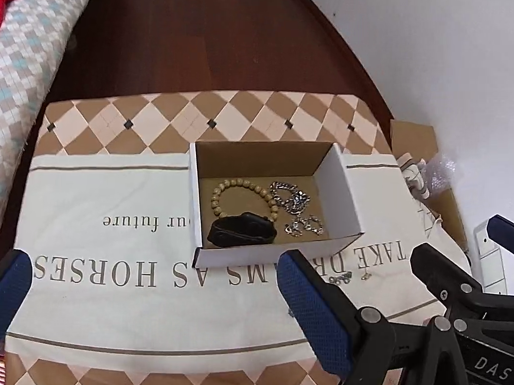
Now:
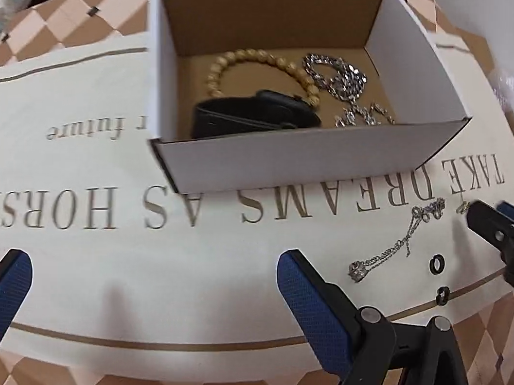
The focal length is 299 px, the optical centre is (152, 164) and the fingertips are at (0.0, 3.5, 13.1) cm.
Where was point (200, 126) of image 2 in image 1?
[215, 236]
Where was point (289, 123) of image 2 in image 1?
[260, 236]
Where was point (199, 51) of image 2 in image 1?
[208, 176]
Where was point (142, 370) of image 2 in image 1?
[171, 368]
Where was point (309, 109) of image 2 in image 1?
[271, 224]
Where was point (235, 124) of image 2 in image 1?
[233, 237]
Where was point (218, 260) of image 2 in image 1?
[216, 306]
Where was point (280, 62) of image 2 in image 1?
[257, 189]
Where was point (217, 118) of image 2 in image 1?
[224, 234]
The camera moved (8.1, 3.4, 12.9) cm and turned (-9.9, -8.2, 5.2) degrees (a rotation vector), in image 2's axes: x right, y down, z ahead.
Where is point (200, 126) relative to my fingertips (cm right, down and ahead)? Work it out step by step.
In image 1: (215, 236)
Lens distortion: small
Without the rotation = (215, 236) rotated by (9.9, 8.2, -5.2) degrees = (263, 177)
Parallax in x = 263 - 200 = 63 px
Pixels from centre = 263 - 152 = 111 px
Depth = (focal length * move right - pixels from centre * move ahead) / parallax = (299 * 8.1 - 111 * 12.9) / 63 = (2421.9 - 1431.9) / 63 = 990 / 63 = 15.7 cm
Right of the camera = (x - centre x) * depth / focal length = (200 - 152) * 15.7 / 299 = 2.5 cm
Down from the camera = (y - centre y) * depth / focal length = (126 - 164) * 15.7 / 299 = -2.0 cm
From the fingertips = (right, down, depth) - fingertips = (2.5, -2.0, 15.7) - (0.0, 3.5, 13.1) = (2.5, -5.5, 2.6) cm
Between the fingers? no
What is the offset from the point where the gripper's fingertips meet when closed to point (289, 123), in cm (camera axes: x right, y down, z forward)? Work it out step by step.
In image 1: (260, 236)
Lens distortion: too large to triangulate
Estimated depth ~ 16.5 cm
Right of the camera ~ 8.2 cm
Down from the camera ~ -2.5 cm
From the fingertips = (right, down, depth) - fingertips = (8.2, -2.5, 16.5) - (0.0, 3.5, 13.1) = (8.2, -6.0, 3.4) cm
Between the fingers? no
